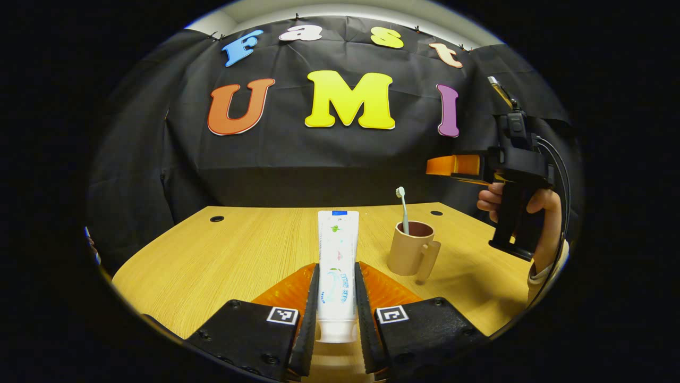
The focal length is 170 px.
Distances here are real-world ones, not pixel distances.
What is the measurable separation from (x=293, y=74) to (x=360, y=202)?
0.670 metres

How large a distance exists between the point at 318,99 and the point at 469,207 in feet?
3.270

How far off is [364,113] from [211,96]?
675 millimetres

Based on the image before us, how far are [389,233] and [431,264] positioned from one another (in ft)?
0.740

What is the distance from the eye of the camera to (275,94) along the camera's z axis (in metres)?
0.519

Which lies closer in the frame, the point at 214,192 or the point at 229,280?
the point at 229,280

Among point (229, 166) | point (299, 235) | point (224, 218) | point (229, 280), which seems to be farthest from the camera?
point (229, 166)

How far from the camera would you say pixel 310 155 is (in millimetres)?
592

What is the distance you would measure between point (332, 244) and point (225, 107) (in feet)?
2.396

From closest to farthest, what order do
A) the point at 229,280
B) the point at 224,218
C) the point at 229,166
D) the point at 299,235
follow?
the point at 229,280, the point at 299,235, the point at 224,218, the point at 229,166

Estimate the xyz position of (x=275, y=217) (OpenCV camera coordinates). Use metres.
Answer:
(-0.203, 0.083, 0.544)

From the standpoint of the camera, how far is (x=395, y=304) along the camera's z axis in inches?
2.94

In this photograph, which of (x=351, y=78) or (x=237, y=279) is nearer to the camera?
(x=237, y=279)

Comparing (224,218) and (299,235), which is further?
(224,218)

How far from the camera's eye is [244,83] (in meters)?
0.482

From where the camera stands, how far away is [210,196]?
0.586 m

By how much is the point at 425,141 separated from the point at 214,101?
92.5cm

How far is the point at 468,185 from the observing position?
2.351 feet

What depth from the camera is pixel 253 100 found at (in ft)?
1.677

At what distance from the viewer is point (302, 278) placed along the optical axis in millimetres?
115

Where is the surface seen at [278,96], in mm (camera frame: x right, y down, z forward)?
(-221, -435, 522)

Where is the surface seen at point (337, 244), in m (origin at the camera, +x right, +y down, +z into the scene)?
(0.001, 0.046, 0.134)

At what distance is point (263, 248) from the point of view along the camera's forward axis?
351mm
